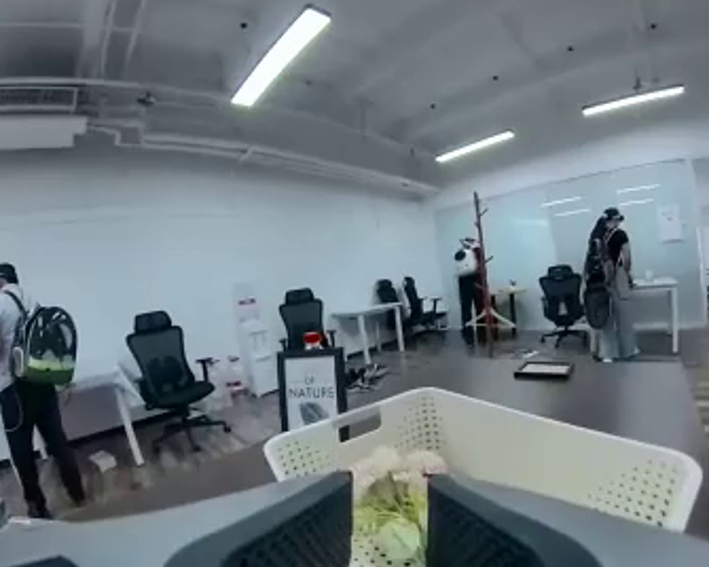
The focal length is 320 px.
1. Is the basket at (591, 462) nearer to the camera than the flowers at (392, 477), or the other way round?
the basket
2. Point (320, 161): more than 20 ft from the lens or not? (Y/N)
N
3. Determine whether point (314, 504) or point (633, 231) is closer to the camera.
point (314, 504)
